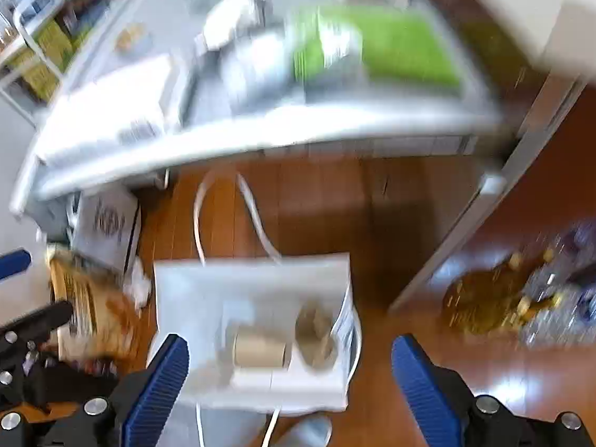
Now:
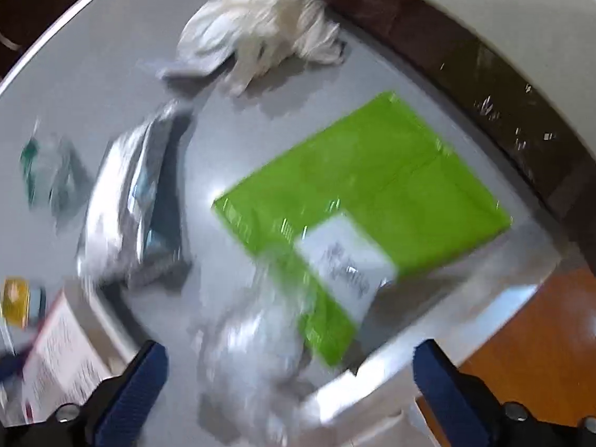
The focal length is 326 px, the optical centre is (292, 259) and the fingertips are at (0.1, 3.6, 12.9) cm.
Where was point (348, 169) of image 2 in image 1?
[371, 19]
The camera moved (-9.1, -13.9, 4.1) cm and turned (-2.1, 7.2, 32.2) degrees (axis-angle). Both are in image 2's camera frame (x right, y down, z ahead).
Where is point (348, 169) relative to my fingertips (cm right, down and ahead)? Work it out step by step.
In image 1: (371, 19)
Lens distortion: too large to triangulate
Depth ≈ 13.4 cm
Right of the camera = (x - centre x) * depth / focal length = (348 - 292) * 13.4 / 326 = 2.3 cm
Down from the camera = (y - centre y) * depth / focal length = (169 - 259) * 13.4 / 326 = -3.7 cm
Offset = (right, down, depth) - fingertips = (2.3, -3.7, 13.4) - (0.1, 3.6, 12.9) = (2.2, -7.3, 0.5) cm
If I closed now, would that point be between the fingertips? no
